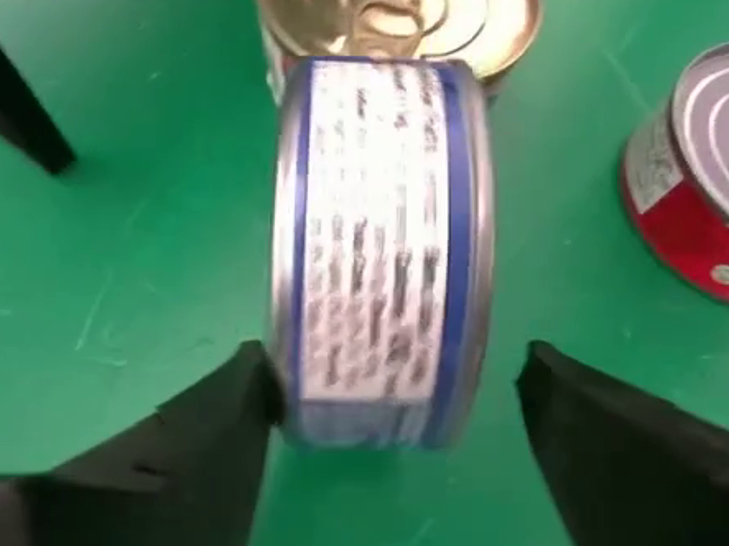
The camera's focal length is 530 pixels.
Question: The surface at (237, 411) is how far from the camera? Roughly is fine. Say it as you would aloud.
Answer: Three inches

Question: Am I right that the surface at (678, 466) is closer to the camera than the surface at (514, 40), or not? Yes or no?
Answer: Yes

Question: Which sits closer to the camera, the surface at (226, 27) or the surface at (481, 250), in this frame?
Answer: The surface at (481, 250)

Question: Now determine: the surface at (323, 262) or the surface at (568, 280), which is farther from the camera?
Answer: The surface at (568, 280)

